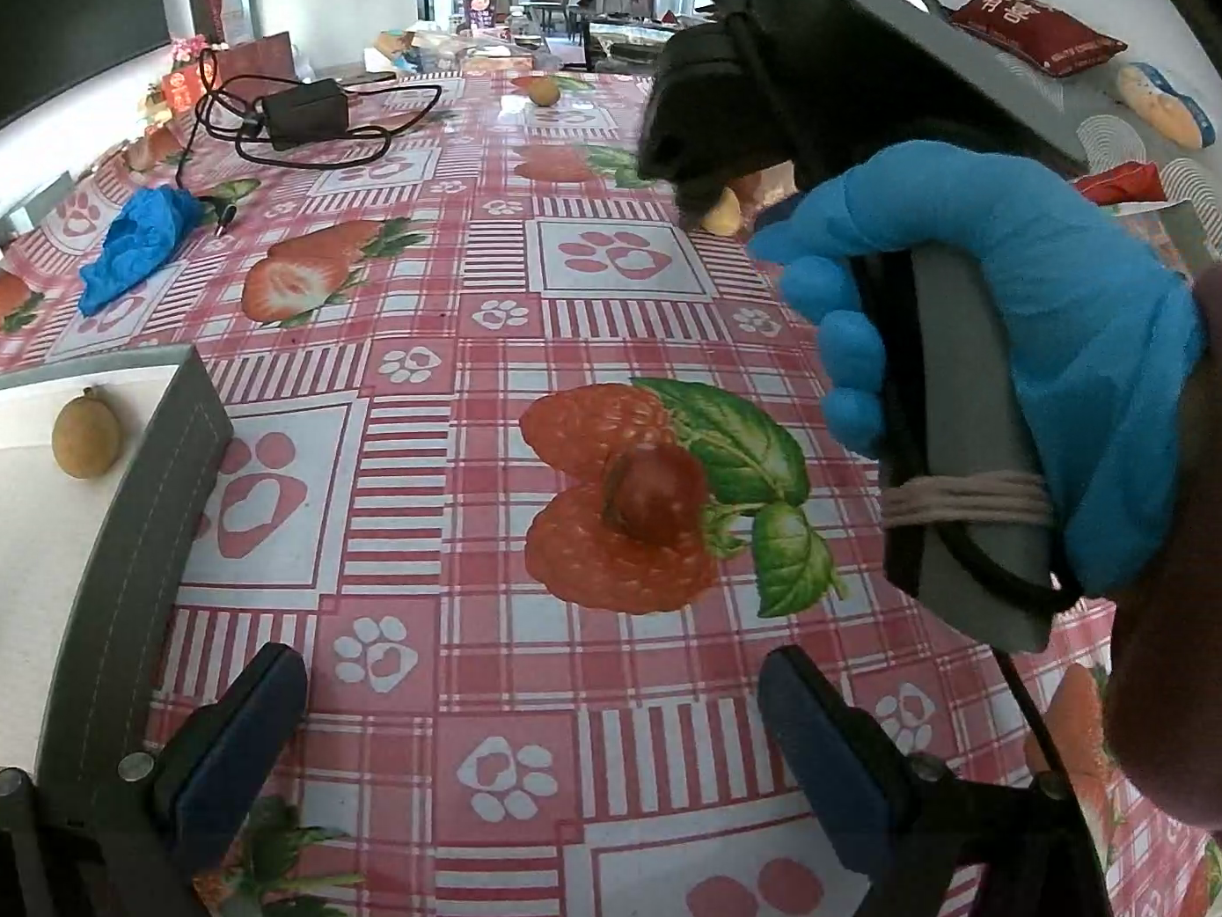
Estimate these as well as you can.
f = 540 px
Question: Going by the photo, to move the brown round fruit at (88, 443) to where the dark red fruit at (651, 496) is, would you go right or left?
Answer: Right

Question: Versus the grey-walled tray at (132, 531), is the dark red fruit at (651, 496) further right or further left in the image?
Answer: Right

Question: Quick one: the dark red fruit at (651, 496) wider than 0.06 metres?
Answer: Nope

